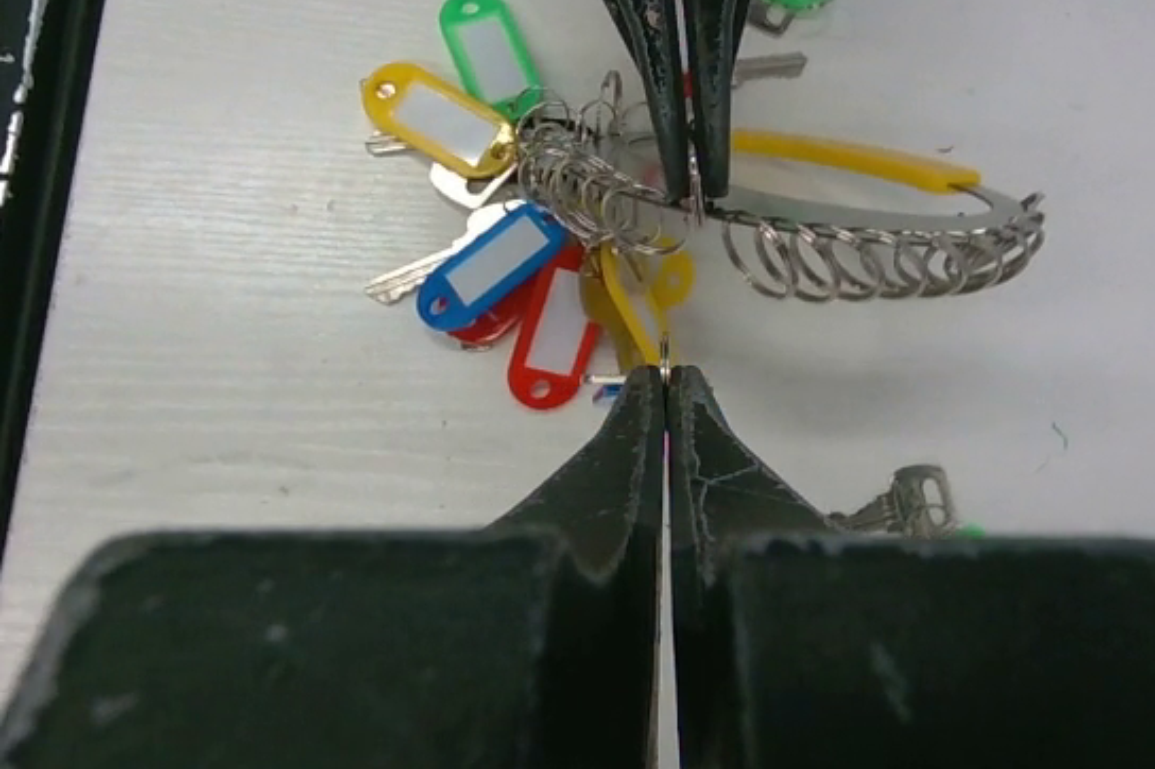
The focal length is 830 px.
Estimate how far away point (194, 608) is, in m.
0.032
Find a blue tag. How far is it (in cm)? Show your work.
Position in the image: (512, 251)
Edge pixels: (469, 243), (507, 292)
Span in the image = sqrt((507 - 469)^2 + (292 - 243)^2) = 62 px
Real span: about 1.8 cm
Distance from the camera = focal length * real span / span in the image = 830 * 1.8 / 62 = 24.1 cm
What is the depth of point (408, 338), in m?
0.238
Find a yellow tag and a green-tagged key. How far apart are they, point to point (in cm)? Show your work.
Yellow tag: at (412, 105), depth: about 25.1 cm
Green-tagged key: at (483, 39), depth: about 26.2 cm
Difference in the image plane: about 3.0 cm
Depth difference = 26.2 - 25.1 = 1.1 cm
Total distance = sqrt(difference in the image plane^2 + depth difference^2) = sqrt(3.0^2 + 1.1^2) = 3.2 cm
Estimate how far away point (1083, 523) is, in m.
0.271
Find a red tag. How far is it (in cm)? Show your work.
Position in the image: (555, 347)
Edge pixels: (525, 317), (596, 339)
Span in the image = sqrt((596 - 525)^2 + (339 - 317)^2) = 74 px
Real span: about 2.2 cm
Distance from the camera = focal length * real span / span in the image = 830 * 2.2 / 74 = 24.7 cm
